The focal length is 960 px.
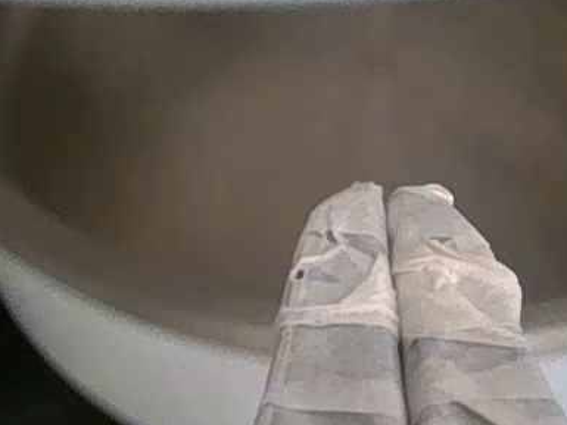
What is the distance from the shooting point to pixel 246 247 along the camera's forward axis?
34.1cm

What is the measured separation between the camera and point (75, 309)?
0.235 metres

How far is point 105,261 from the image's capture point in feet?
0.736

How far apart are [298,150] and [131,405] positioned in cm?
12.7

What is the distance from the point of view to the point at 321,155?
14.46 inches

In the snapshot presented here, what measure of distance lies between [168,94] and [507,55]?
13.6 cm

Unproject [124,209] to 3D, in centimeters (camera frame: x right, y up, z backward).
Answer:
(-5.7, 0.1, -34.5)

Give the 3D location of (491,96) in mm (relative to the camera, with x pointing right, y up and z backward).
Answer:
(81, 45, -379)

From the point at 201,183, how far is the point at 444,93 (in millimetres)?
103

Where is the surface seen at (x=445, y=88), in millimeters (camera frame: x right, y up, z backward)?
(64, 48, -382)

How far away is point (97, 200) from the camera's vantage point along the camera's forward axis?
0.344 m

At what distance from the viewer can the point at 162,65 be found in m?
0.389

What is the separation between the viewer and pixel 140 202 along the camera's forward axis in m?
0.350

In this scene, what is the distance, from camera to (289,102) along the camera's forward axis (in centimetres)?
38.3

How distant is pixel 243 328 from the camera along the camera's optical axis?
21.2 cm
